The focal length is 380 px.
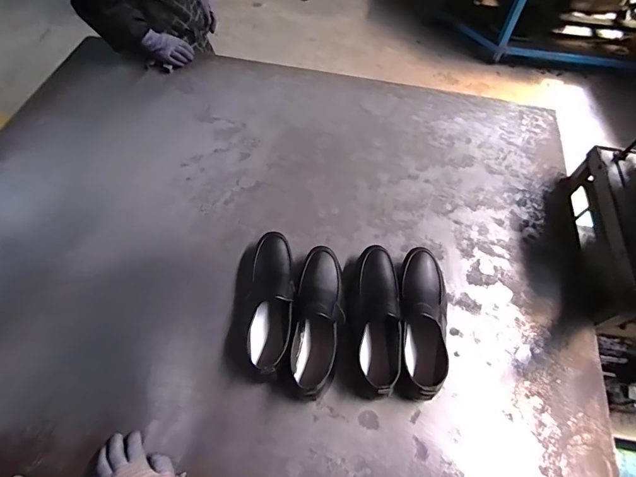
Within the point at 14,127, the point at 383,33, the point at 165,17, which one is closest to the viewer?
the point at 14,127

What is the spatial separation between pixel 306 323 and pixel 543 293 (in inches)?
20.06

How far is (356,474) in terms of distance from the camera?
630 millimetres

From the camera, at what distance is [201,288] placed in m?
0.785

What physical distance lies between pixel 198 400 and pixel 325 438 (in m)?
0.233

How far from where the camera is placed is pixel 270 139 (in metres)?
1.012

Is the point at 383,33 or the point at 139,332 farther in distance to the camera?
the point at 383,33

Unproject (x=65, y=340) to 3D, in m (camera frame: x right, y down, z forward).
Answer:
(-0.483, 0.195, 0.732)

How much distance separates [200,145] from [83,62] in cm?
50.6

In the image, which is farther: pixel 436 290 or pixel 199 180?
pixel 199 180

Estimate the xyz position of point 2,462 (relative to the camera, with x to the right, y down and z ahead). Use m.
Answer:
(-0.509, 0.362, 0.617)

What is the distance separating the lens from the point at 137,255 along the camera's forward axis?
32.49 inches

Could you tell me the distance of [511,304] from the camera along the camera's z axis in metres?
0.793

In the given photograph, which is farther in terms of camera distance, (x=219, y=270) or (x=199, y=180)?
(x=199, y=180)

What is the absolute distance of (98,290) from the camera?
781 millimetres

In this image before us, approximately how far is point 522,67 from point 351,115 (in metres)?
1.924

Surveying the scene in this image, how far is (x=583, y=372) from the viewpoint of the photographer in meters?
0.732

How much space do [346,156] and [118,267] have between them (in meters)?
0.587

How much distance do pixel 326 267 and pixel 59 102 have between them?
0.890 metres

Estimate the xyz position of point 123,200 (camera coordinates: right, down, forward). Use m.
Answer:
(-0.452, -0.087, 0.889)

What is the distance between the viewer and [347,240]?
2.793ft

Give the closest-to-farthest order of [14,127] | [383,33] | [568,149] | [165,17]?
[14,127], [165,17], [568,149], [383,33]

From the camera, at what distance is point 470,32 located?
8.077 ft
